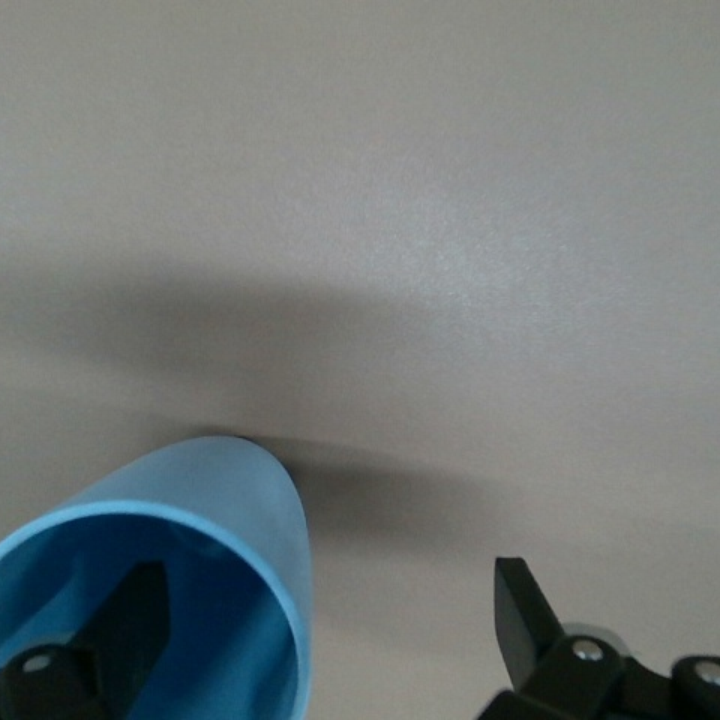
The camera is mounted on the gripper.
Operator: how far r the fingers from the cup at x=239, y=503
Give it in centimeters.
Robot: 3.8 cm
